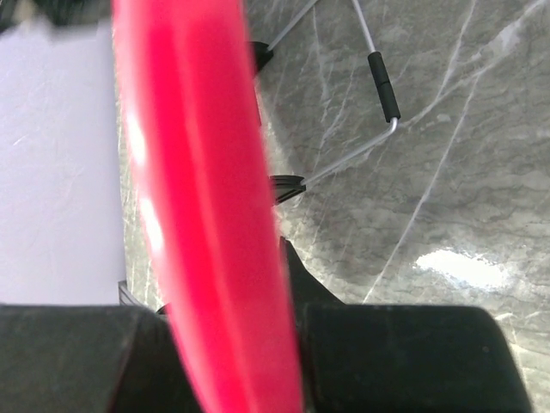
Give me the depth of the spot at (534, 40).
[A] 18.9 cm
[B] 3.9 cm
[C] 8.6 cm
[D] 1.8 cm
A
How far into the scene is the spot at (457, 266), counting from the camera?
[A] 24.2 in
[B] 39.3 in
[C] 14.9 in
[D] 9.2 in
D
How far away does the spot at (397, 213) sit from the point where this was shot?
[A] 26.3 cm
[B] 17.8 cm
A
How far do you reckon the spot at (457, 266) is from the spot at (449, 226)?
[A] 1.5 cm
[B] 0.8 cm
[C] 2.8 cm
C
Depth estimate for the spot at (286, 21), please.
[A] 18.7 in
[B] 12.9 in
B
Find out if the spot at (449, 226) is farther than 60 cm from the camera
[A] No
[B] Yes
A
